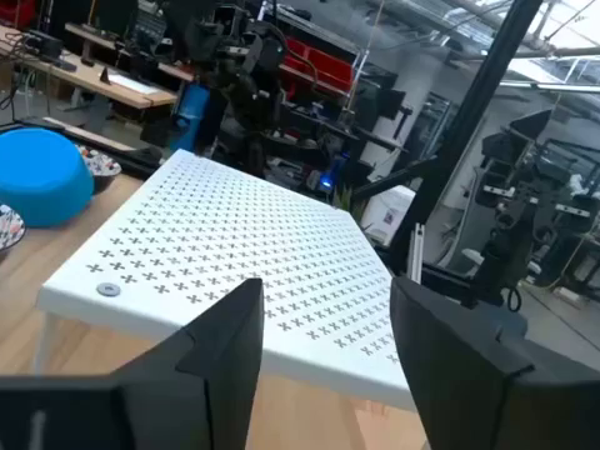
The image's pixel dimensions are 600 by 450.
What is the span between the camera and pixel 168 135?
7.477 ft

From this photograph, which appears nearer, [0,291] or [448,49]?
[0,291]

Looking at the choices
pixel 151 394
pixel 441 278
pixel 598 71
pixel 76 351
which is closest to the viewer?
pixel 151 394

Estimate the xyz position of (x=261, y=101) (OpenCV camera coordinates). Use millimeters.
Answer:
(-65, -208, 686)

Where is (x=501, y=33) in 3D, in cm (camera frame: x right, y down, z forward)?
(35.7, -33.9, 71.9)

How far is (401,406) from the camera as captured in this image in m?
0.20

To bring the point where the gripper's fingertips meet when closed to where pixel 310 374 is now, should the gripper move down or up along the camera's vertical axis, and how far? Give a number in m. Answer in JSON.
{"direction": "down", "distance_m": 0.051}

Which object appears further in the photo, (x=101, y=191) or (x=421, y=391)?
(x=101, y=191)

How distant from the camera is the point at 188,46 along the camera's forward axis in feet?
1.79

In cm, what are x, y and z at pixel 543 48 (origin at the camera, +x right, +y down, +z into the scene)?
(260.7, -189.8, 436.7)

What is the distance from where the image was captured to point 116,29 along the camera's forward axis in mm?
3499

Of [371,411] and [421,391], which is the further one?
[371,411]

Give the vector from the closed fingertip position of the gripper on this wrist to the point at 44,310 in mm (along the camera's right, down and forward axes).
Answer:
(-115, 16, 56)

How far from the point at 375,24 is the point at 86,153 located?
4.56 meters

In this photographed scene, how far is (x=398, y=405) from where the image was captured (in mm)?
204

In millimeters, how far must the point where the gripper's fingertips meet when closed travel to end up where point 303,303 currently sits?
137

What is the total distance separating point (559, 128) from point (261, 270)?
16.713 ft

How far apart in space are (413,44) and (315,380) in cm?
487.4

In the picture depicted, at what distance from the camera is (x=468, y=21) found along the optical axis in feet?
14.07

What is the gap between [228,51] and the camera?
0.57m

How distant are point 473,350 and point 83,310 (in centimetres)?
15.8

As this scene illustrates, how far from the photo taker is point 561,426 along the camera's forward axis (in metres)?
0.05

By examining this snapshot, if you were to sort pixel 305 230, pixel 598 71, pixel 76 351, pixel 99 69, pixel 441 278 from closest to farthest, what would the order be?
1. pixel 76 351
2. pixel 305 230
3. pixel 441 278
4. pixel 99 69
5. pixel 598 71

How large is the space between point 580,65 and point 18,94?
5078mm

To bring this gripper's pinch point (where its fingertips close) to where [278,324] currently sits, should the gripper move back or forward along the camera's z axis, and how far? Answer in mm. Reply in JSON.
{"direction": "forward", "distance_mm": 101}

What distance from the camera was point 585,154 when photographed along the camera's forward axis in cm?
421.6

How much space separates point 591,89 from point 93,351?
534.5 cm
